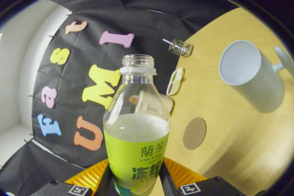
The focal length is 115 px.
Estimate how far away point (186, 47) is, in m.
0.447
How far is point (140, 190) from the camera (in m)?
0.100
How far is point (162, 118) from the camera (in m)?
0.086
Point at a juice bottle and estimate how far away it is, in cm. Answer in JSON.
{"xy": [136, 131], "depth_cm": 7.9}
